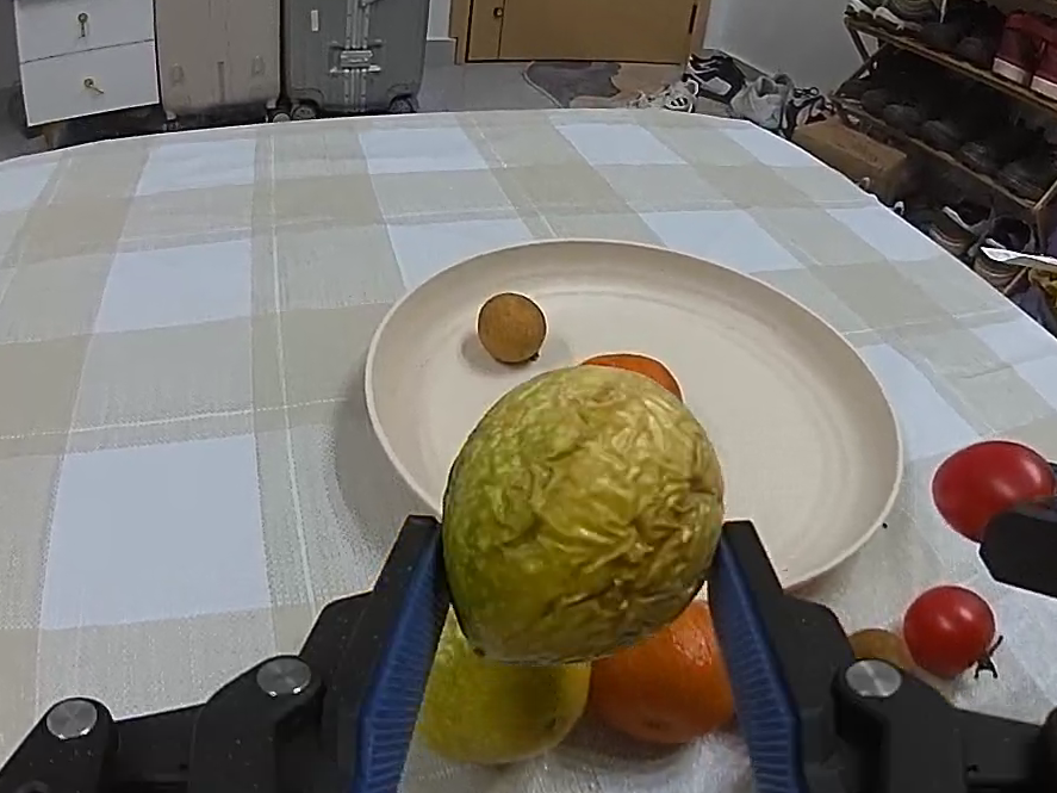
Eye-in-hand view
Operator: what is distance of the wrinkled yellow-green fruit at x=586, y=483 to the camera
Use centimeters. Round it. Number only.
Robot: 11
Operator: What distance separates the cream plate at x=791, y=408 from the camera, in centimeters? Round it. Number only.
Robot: 34
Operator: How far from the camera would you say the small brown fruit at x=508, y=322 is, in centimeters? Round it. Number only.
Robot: 34
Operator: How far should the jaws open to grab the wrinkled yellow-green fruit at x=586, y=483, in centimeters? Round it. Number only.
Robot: 5
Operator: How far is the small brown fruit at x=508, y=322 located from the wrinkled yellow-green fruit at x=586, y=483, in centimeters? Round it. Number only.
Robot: 24
